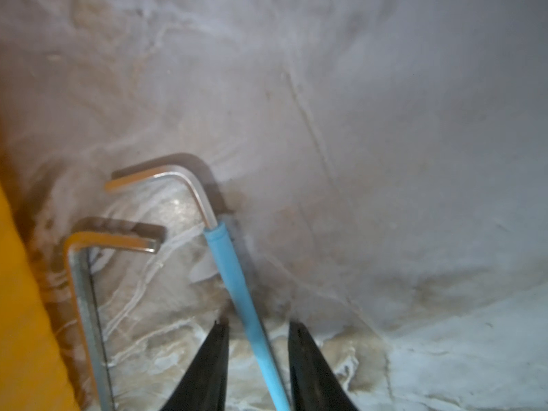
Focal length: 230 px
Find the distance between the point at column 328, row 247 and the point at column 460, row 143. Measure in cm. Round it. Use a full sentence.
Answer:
The vector from the point at column 328, row 247 to the point at column 460, row 143 has a length of 5 cm.
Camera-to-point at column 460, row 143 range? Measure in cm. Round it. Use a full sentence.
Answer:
Measured from the camera, the point at column 460, row 143 is 7 cm away.
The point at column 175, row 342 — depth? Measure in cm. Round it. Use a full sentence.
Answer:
Relative to the camera, the point at column 175, row 342 sits at a depth of 10 cm.
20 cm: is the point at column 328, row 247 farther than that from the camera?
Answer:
No
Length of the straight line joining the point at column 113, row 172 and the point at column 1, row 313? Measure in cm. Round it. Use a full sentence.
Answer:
In the real scene, the point at column 113, row 172 and the point at column 1, row 313 are separated by 5 cm, point to point.
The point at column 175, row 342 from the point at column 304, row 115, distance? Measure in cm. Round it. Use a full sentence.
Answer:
From the point at column 175, row 342 to the point at column 304, row 115 it is 10 cm.
